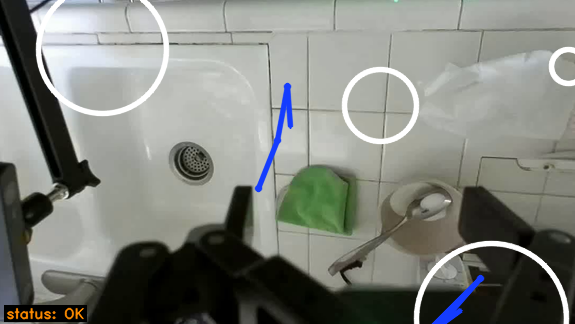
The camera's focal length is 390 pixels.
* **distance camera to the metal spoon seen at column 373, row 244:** 56.9 cm
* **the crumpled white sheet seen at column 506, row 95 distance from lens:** 46.8 cm
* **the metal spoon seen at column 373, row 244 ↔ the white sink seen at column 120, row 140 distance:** 58.8 cm
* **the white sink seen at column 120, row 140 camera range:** 84.6 cm
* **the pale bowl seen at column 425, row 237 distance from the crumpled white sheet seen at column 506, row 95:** 23.1 cm
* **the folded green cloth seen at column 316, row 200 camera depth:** 62.3 cm
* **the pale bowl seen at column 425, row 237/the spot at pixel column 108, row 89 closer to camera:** the pale bowl seen at column 425, row 237
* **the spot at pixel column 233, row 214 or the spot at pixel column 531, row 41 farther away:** the spot at pixel column 531, row 41
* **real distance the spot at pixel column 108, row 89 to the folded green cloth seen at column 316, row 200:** 48.5 cm
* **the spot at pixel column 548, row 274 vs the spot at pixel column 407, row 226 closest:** the spot at pixel column 548, row 274
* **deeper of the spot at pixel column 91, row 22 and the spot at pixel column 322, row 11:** the spot at pixel column 91, row 22
